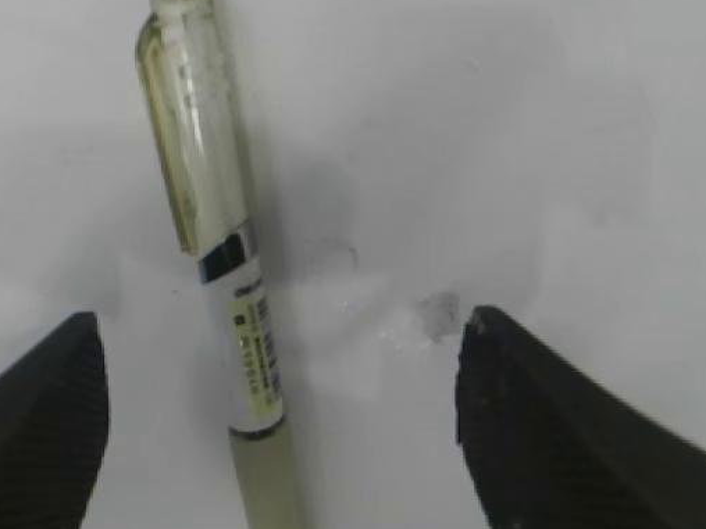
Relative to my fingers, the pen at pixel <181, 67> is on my left.
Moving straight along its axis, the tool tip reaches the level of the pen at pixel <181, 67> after 0.7 inches.
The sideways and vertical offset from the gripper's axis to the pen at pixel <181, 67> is 0.6 inches to the left and 1.7 inches up.
